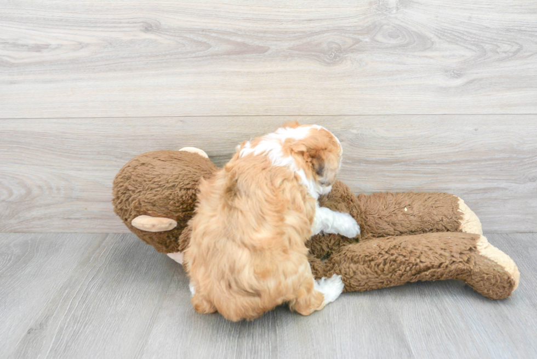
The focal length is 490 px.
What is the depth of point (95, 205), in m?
0.837
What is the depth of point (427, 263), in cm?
65.2
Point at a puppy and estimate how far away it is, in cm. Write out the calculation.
Location: (266, 226)
Opposite edges: (227, 318), (310, 125)
Apparent span = sqrt((310 - 227)^2 + (318 - 125)^2) = 210 px
Physical span ≈ 25.8 cm
Distance from the camera = focal length * physical span / apparent span = 490 * 25.8 / 210 = 60.2 cm
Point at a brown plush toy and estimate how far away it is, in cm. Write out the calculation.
Location: (359, 260)
Opposite edges: (115, 188), (515, 265)
Apparent span = sqrt((515 - 115)^2 + (265 - 188)^2) = 407 px
Physical span ≈ 56.6 cm
Distance from the camera = focal length * physical span / apparent span = 490 * 56.6 / 407 = 68.1 cm
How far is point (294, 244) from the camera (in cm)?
60.8
